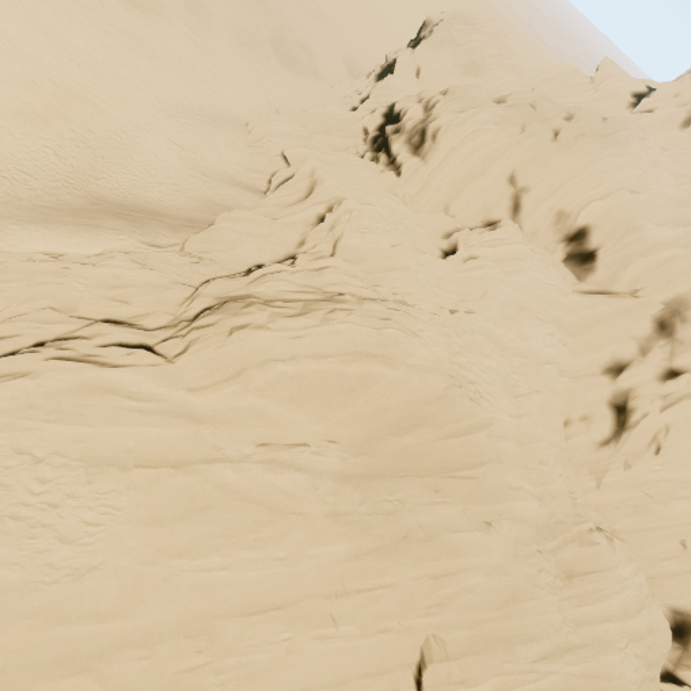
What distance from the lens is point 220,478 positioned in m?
12.7

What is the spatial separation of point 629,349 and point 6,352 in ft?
90.8

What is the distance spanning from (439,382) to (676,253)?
17.2 meters

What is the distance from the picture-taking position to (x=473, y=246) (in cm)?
2450

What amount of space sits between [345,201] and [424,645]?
65.5 feet

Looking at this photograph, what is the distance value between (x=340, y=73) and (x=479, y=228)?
1839 inches

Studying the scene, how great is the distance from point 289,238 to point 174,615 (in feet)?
56.4

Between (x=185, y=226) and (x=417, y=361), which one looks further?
(x=185, y=226)

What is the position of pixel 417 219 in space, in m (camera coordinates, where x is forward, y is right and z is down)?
(26.91, 4.36, -7.54)

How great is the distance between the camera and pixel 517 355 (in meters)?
20.9

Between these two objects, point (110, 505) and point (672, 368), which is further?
point (672, 368)

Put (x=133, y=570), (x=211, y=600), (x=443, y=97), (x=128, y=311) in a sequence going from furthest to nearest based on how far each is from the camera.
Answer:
(x=443, y=97) → (x=128, y=311) → (x=211, y=600) → (x=133, y=570)

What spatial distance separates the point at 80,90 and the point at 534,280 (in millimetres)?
31412

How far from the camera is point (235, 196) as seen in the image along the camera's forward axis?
109ft

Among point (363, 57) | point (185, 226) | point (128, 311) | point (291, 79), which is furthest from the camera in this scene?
point (363, 57)

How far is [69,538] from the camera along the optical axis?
10614 mm

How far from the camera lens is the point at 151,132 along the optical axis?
3245 centimetres

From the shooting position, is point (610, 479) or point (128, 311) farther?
point (610, 479)

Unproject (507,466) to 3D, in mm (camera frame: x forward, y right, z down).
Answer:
(15925, 6036, 4559)

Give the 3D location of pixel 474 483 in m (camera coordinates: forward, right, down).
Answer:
(15.56, 4.72, 5.11)

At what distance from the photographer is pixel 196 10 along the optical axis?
42.9 metres

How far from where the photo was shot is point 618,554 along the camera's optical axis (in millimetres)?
17604

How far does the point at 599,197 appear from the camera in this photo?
23062 millimetres
